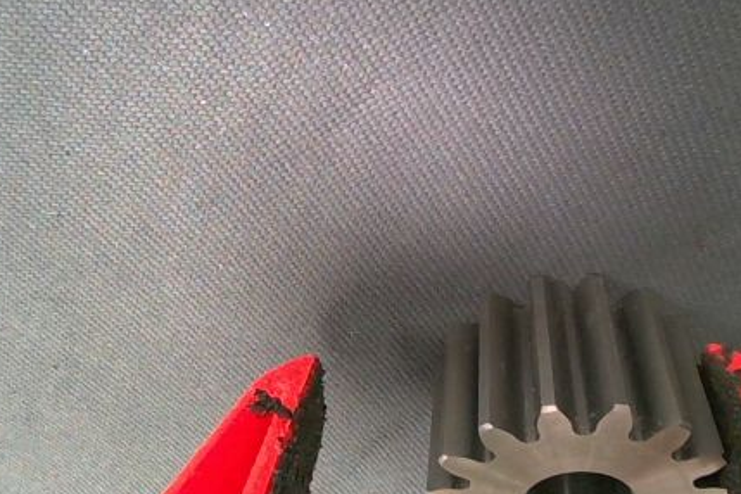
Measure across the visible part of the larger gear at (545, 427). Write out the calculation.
Physical span ≈ 3.5 cm
Edges: (434, 427), (714, 427)
Apparent span = 714 - 434 = 280 px
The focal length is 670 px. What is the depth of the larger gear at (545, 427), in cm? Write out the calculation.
Depth = focal length · physical span / apparent span = 670 · 3.5 / 280 = 8.4 cm
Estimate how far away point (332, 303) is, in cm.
10.4
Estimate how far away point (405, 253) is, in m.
0.099
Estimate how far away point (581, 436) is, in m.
0.079
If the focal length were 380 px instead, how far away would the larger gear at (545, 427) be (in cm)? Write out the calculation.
Depth = focal length · physical span / apparent span = 380 · 3.5 / 280 = 4.8 cm
